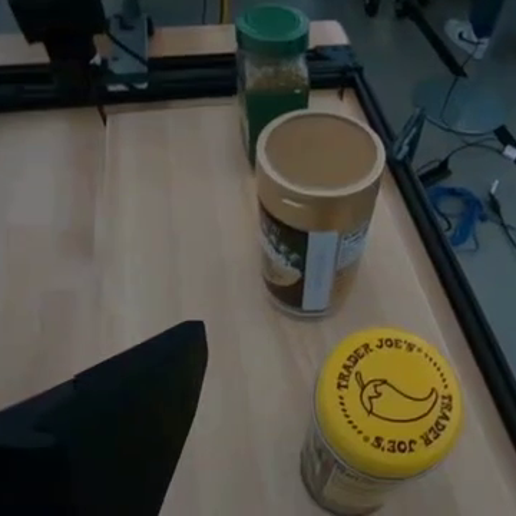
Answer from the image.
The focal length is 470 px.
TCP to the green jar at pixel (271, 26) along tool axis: 21.5 cm
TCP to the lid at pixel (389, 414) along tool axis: 2.4 cm
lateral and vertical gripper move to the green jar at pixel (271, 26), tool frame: left by 4.5 cm, up by 8.9 cm
